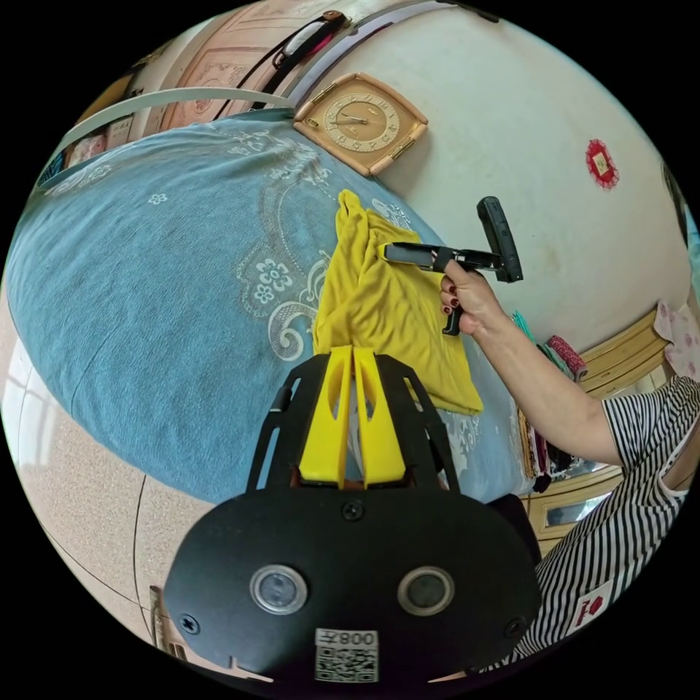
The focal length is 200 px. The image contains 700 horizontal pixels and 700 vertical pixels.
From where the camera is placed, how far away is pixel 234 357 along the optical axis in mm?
177

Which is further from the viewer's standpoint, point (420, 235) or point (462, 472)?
point (420, 235)

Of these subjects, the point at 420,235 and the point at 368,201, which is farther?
the point at 420,235

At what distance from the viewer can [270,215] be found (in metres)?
0.280

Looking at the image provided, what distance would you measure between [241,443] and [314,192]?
0.535m

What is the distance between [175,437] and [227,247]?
0.222 m

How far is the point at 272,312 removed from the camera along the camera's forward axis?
0.734 feet

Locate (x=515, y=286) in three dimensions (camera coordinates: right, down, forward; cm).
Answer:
(121.1, -50.5, 116.9)

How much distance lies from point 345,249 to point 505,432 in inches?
32.96

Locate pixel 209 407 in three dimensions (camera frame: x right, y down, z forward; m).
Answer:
(-0.121, 0.044, 0.146)

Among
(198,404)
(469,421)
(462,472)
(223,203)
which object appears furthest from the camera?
(469,421)

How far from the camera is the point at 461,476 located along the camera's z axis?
0.329 meters

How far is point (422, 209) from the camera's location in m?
0.948

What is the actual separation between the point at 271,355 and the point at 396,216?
802mm

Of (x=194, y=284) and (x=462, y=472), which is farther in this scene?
(x=462, y=472)

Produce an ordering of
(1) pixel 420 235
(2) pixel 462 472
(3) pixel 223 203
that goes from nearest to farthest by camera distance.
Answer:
(3) pixel 223 203 → (2) pixel 462 472 → (1) pixel 420 235

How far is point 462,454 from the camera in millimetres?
363

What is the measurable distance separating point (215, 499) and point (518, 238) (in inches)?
64.95

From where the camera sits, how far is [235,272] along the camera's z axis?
0.683 ft

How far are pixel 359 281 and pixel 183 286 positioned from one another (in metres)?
0.241

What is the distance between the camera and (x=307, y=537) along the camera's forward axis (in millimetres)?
40

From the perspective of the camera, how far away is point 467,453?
383 mm

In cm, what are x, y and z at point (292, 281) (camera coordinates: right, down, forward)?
(-8.1, -10.1, 26.1)
